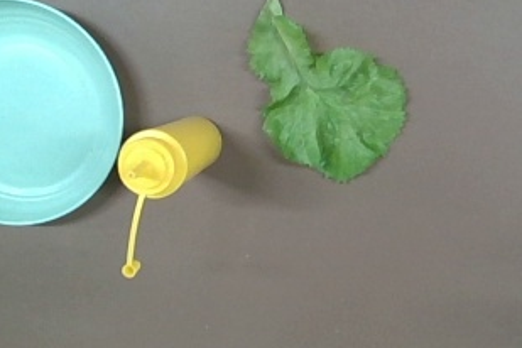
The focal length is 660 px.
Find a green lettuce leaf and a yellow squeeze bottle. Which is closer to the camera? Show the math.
Green lettuce leaf: at (333, 115), depth ~ 56.7 cm
Yellow squeeze bottle: at (169, 154), depth ~ 43.6 cm
Comparison: 43.6 < 56.7
Closer to the camera: yellow squeeze bottle
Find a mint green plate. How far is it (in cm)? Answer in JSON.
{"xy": [7, 90], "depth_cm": 57.7}
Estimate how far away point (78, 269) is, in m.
0.60
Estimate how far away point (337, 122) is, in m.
0.57
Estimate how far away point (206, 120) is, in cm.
57.0
